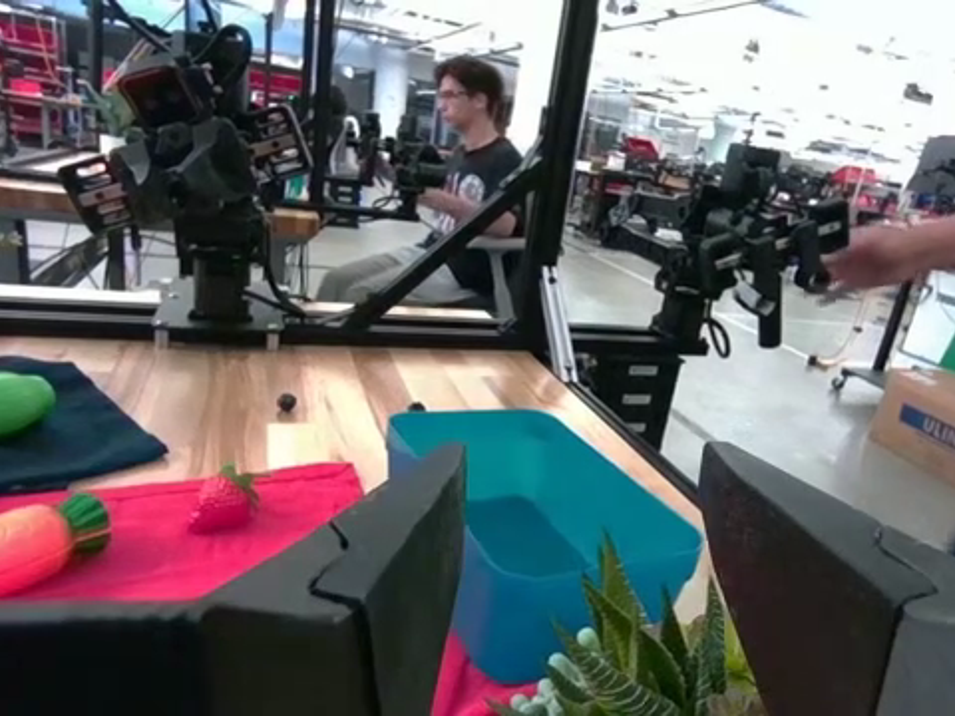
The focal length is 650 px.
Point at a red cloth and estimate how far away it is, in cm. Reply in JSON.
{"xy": [164, 563], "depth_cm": 35.5}
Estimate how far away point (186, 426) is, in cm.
51.2
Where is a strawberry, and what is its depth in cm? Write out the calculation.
Position in the image: (225, 496)
Endpoints: (223, 468), (223, 528)
Span in the image = 528 − 468 = 60 px
Real span ≈ 3.7 cm
Distance = focal length × real span ÷ span in the image = 650 × 3.7 ÷ 60 = 40.1 cm
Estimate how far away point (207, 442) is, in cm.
49.4
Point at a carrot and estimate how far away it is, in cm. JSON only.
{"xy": [4, 553], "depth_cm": 30.8}
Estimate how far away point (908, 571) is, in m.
0.064
